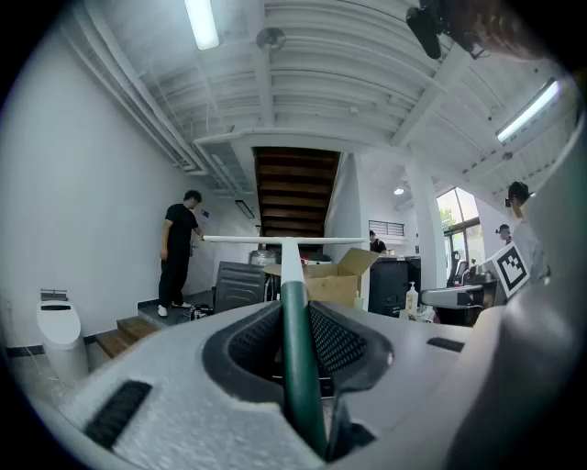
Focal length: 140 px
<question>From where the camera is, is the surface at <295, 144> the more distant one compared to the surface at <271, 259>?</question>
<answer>No</answer>
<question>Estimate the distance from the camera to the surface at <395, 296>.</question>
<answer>Approximately 4.3ft.</answer>
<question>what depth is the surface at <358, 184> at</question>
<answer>About 5.0ft.</answer>
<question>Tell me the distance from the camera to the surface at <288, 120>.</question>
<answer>I'd estimate 4.8ft.</answer>
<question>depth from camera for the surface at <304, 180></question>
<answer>The surface at <304, 180> sits about 7.3ft away.</answer>
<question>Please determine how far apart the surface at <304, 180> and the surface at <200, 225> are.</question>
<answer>Roughly 7.7ft in a straight line.</answer>
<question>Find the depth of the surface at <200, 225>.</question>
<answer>The depth is 8.7ft.</answer>
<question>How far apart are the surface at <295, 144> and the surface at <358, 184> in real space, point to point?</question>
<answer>Best guess: 3.1ft.</answer>
